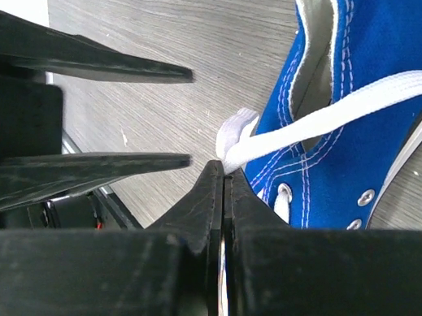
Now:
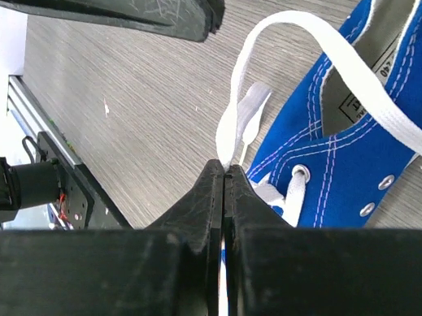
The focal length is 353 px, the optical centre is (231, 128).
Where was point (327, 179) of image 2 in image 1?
[305, 199]
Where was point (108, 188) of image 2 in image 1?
[137, 214]
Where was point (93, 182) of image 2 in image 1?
[123, 209]
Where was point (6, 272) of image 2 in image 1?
on the gripper
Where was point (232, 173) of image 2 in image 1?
on the gripper
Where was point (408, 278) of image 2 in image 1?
on the gripper
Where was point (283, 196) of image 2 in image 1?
hidden
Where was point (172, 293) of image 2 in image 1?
on the gripper
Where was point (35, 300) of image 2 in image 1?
on the gripper
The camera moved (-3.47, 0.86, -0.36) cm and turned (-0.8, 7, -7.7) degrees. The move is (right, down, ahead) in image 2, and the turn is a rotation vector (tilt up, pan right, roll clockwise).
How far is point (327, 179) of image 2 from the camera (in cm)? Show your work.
In image 1: (305, 199)
Lens distortion: small
With the camera's turn undone = (305, 199) rotated by (0.8, -7, 7.7) degrees = (251, 199)
Disparity in x = 251 - 327 = -76 px
Pixels from centre = 251 - 231 = 20 px
Depth = (focal length * move right - pixels from centre * move ahead) / disparity = (353 * (-3.47) - 20 * (-0.36)) / (-76) = (-1224.91 - (-7.2)) / (-76) = -1217.71 / (-76) = 16.0 cm
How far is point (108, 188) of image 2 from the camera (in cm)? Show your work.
In image 1: (137, 214)
Lens distortion: small
With the camera's turn undone = (137, 214) rotated by (0.8, -7, 7.7) degrees = (79, 196)
Disparity in x = 79 - 108 = -29 px
Pixels from centre = 79 - 231 = -152 px
Depth = (focal length * move right - pixels from centre * move ahead) / disparity = (353 * (-3.47) - (-152) * (-0.36)) / (-29) = (-1224.91 - 54.72) / (-29) = -1279.63 / (-29) = 44.1 cm
